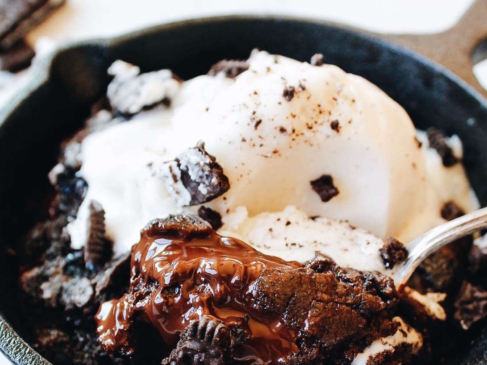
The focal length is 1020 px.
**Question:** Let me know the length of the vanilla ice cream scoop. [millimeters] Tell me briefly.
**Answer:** It measures roughly 98 millimetres.

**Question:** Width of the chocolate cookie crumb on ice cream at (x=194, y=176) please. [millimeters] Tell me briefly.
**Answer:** I'd put it at 17 millimetres.

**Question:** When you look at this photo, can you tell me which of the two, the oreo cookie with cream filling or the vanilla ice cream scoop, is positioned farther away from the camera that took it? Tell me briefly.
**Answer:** The oreo cookie with cream filling is further away.

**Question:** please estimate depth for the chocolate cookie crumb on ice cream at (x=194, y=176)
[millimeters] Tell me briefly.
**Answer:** Roughly 247 millimetres from the viewpoint.

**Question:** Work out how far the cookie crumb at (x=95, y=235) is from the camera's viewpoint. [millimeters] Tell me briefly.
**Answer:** That's 257 millimetres.

